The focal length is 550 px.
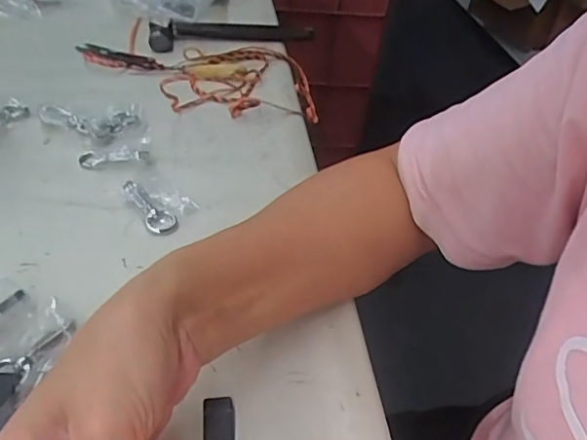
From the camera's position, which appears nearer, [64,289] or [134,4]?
[64,289]

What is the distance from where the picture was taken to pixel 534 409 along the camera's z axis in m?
0.249

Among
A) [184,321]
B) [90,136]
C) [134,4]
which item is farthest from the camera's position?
[134,4]

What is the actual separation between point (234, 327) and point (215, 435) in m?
0.055

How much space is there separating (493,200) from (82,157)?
322 millimetres

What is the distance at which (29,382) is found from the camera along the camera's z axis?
288 millimetres

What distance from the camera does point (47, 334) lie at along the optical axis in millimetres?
312

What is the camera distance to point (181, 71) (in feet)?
1.894

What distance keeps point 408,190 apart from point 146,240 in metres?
0.185

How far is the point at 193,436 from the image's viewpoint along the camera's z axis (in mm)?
279

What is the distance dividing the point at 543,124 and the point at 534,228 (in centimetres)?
6.1

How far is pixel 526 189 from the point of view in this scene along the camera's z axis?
0.935 feet

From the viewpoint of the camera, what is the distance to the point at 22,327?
0.313 m

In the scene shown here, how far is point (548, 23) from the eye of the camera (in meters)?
2.440

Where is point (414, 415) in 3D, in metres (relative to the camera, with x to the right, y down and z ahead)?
(0.110, 0.177, 0.500)

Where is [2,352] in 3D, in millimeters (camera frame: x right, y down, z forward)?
(-157, 72, 298)

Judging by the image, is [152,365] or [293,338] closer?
[152,365]

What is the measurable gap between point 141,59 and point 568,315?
1.663ft

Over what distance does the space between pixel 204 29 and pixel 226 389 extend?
47.9 centimetres

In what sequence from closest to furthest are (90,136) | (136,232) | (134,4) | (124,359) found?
(124,359) < (136,232) < (90,136) < (134,4)

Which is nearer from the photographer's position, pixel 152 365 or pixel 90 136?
pixel 152 365

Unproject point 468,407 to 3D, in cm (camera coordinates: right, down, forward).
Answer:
(15.6, 16.8, 49.3)

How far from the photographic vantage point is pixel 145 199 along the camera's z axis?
1.362 feet
